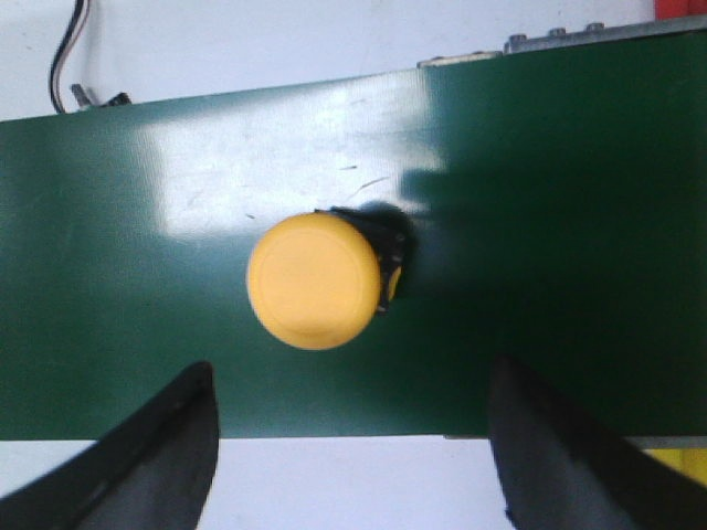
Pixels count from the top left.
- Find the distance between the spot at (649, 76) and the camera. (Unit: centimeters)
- It's about 19.6 centimeters away.
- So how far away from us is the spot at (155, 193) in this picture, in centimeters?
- 23.3 centimeters, roughly.
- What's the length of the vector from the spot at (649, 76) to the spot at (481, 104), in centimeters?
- Looks like 5.8 centimeters.
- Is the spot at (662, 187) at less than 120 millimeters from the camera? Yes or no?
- No
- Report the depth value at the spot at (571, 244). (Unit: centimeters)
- 20.5 centimeters from the camera.
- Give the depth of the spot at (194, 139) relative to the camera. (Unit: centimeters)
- I'd say 22.7 centimeters.
